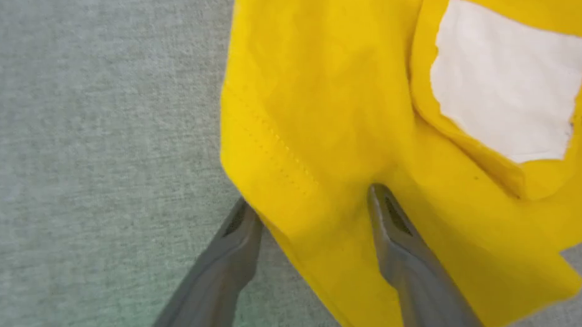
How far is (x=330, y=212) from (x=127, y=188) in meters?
0.061

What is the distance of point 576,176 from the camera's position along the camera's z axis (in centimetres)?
9.8

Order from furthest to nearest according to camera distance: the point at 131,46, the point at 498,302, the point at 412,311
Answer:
the point at 131,46, the point at 498,302, the point at 412,311

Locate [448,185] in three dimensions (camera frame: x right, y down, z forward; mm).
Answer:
(49, 7, 91)

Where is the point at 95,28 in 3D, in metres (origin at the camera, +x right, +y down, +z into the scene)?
(-0.067, -0.047, 0.110)

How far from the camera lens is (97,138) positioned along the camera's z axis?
0.331 feet

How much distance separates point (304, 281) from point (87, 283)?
0.199 ft

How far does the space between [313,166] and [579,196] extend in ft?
0.321

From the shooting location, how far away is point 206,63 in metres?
0.107

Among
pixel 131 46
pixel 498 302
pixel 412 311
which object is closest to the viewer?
pixel 412 311

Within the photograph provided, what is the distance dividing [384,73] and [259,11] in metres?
0.045

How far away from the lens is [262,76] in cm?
9.6

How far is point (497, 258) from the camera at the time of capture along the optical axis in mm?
85

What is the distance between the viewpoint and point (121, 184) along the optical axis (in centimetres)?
9.8

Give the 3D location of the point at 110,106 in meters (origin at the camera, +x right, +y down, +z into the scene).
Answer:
(-0.057, -0.018, 0.103)

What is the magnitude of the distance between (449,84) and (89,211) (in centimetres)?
12.1

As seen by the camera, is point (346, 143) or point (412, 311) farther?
point (346, 143)

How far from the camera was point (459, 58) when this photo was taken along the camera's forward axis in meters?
0.103

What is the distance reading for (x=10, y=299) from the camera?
92mm

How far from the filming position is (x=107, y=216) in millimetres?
96

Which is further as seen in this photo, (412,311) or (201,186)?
(201,186)
